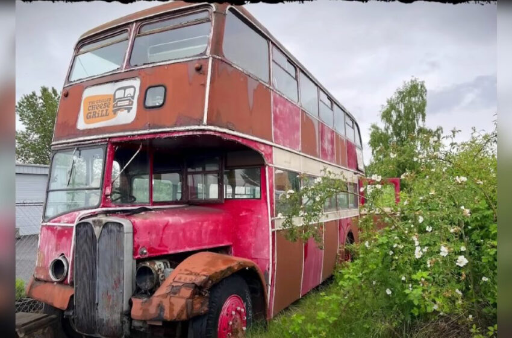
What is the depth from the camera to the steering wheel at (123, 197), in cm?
489.5
